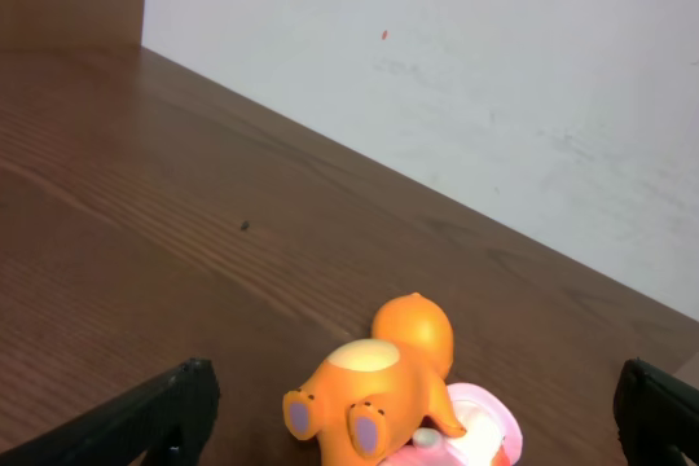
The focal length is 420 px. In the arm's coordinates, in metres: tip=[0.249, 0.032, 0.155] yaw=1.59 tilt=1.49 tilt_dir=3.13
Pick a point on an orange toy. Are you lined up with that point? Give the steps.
Orange toy: pixel (370, 394)
Going straight down, the gripper lands: below the picture
Offset right in the picture ≈ 0.022 m
Offset up in the picture ≈ 0.076 m
Picture right, in the arm's axes = (cos(yaw), sin(yaw)) = (cos(1.59), sin(1.59)) = (-0.019, 1.000)
Picture up, in the arm's axes = (-sin(yaw), cos(yaw)) = (-1.000, -0.019)
Move = offset right × picture right + offset up × picture up = 0.022 × (-0.019, 1.000) + 0.076 × (-1.000, -0.019) = (-0.076, 0.021) m
Goal = tip + move = (0.249, 0.032) + (-0.076, 0.021) = (0.173, 0.053) m
Distance to move = √((-0.076)² + 0.021²) = 0.079 m
Lined up (within 0.02 m)? 0.079 ≥ 0.02, so no
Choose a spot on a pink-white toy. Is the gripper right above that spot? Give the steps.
Pink-white toy: pixel (488, 447)
Going straight down, the gripper lands: below the picture
Offset right in the picture ≈ 0.099 m
Offset up in the picture ≈ 0.076 m
Picture right, in the arm's axes = (cos(yaw), sin(yaw)) = (cos(1.59), sin(1.59)) = (-0.019, 1.000)
Picture up, in the arm's axes = (-sin(yaw), cos(yaw)) = (-1.000, -0.019)
Move = offset right × picture right + offset up × picture up = 0.099 × (-0.019, 1.000) + 0.076 × (-1.000, -0.019) = (-0.078, 0.098) m
Goal = tip + move = (0.249, 0.032) + (-0.078, 0.098) = (0.171, 0.130) m
Distance to move = √((-0.078)² + 0.098²) = 0.125 m
Lined up (within 0.02 m)? 0.125 ≥ 0.02, so no
